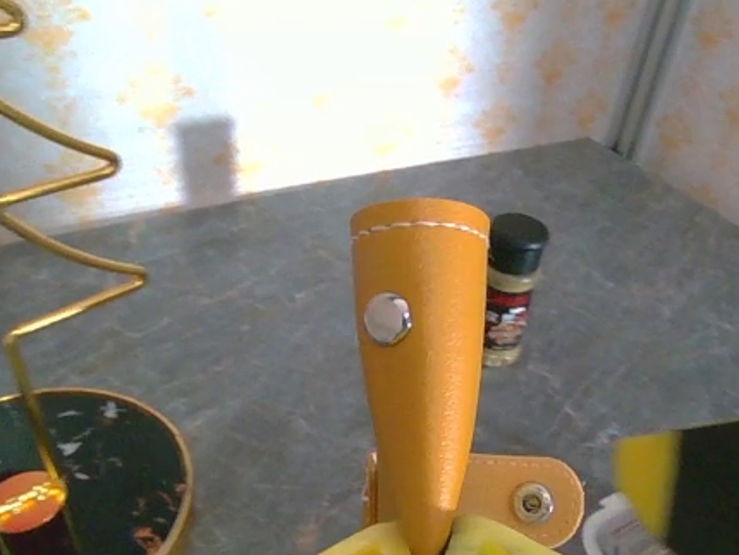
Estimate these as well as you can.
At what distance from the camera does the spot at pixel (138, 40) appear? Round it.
53 cm.
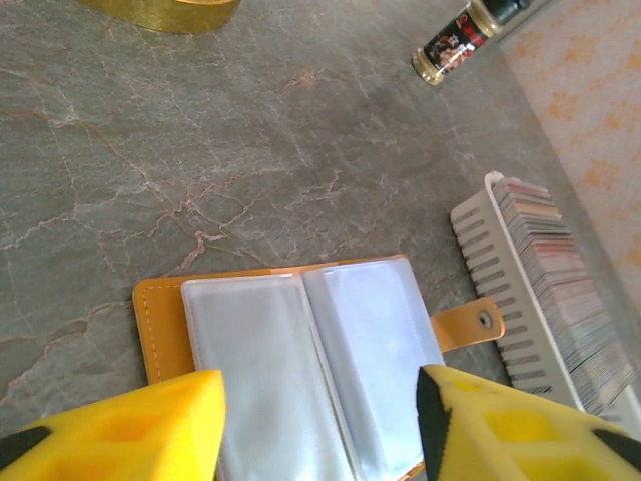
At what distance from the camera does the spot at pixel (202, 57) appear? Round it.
21 cm.
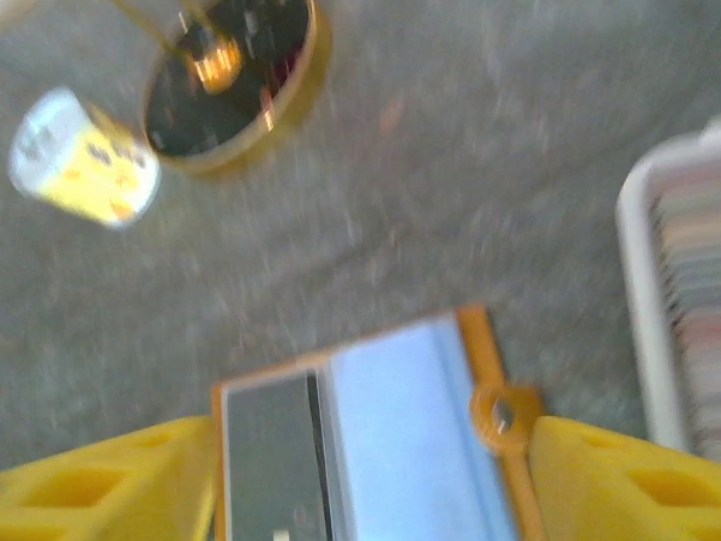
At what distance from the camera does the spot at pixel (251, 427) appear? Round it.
24 cm.
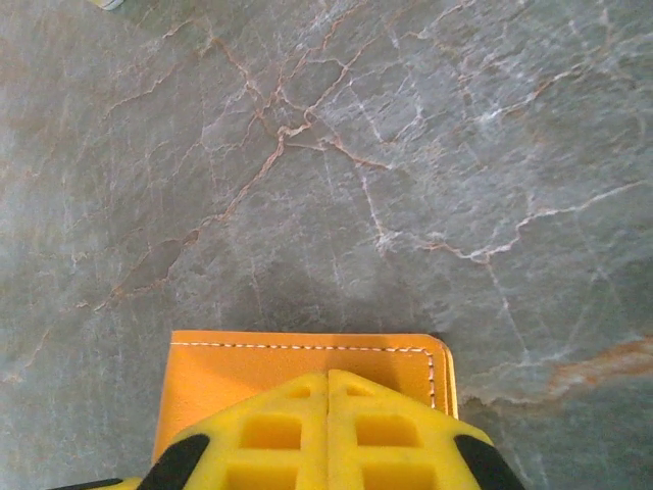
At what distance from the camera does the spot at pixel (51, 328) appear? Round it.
24 cm.
